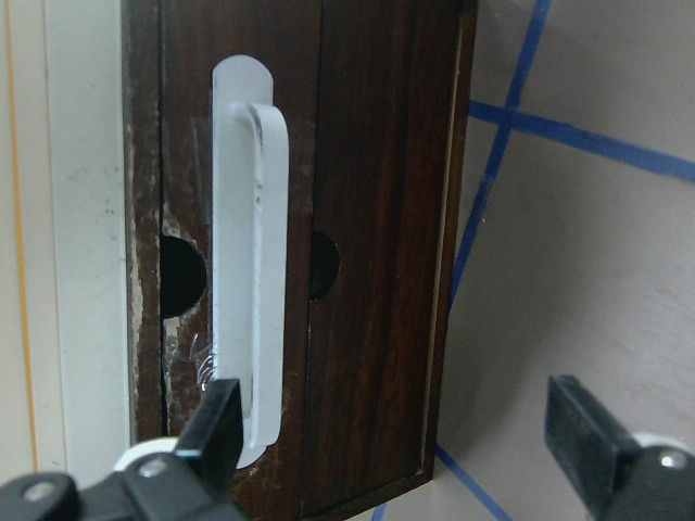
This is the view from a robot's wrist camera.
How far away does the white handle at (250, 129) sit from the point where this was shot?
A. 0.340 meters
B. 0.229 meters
B. 0.229 meters
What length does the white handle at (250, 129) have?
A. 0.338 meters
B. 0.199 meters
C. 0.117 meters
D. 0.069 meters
B. 0.199 meters
